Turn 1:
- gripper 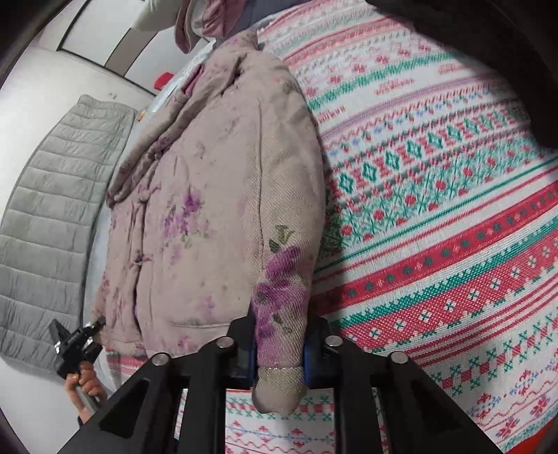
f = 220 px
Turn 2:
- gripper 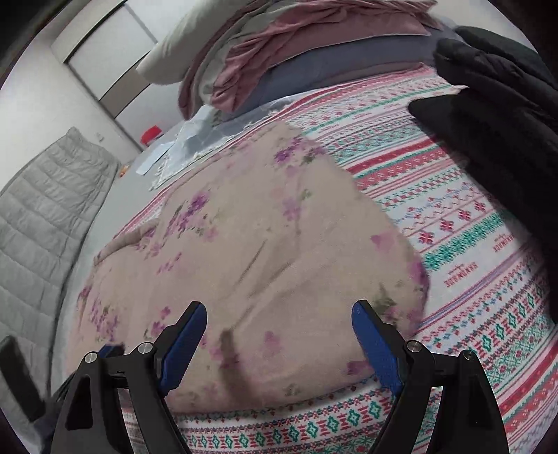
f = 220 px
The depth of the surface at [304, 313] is 125 mm.
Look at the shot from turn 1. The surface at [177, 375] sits 62 mm from the camera.
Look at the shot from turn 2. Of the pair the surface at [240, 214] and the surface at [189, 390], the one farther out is the surface at [240, 214].
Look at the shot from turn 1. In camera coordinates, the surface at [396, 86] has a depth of 133 mm.
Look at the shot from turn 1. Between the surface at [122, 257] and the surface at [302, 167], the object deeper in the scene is the surface at [122, 257].
